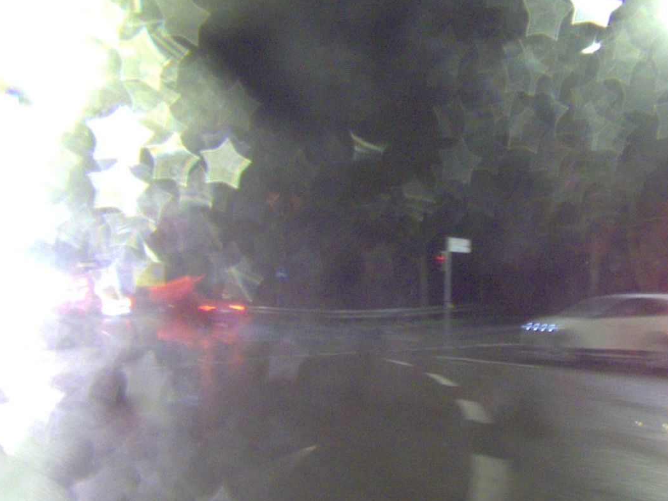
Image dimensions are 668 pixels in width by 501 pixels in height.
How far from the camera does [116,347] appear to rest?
18188mm

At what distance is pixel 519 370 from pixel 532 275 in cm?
2916

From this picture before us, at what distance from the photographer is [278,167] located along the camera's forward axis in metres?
71.4

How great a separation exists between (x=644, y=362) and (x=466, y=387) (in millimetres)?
4158

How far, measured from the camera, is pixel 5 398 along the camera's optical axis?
9.80 metres

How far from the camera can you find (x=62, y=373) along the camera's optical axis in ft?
42.4

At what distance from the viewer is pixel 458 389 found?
31.2ft

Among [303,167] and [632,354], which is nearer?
[632,354]

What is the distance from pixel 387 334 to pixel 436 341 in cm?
338

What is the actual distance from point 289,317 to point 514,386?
66.6 ft

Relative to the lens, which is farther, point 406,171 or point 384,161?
point 406,171

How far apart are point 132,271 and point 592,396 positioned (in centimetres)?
5550

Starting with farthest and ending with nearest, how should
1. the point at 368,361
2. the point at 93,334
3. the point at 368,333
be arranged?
the point at 368,333, the point at 93,334, the point at 368,361

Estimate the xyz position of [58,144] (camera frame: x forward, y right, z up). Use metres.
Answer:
(13.99, -5.57, 2.09)

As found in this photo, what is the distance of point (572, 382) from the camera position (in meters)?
10.0

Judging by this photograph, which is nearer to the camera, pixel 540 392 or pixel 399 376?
pixel 540 392

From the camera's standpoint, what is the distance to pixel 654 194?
24.4m

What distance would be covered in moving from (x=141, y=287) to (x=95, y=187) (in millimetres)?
47599

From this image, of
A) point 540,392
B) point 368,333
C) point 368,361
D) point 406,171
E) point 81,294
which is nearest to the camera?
point 540,392

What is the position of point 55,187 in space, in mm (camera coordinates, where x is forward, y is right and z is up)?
(14003, -5665, 1232)

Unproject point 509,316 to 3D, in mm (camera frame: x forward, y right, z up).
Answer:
(34928, 9921, -3626)

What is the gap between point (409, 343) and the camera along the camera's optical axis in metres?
21.4

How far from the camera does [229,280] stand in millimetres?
48969
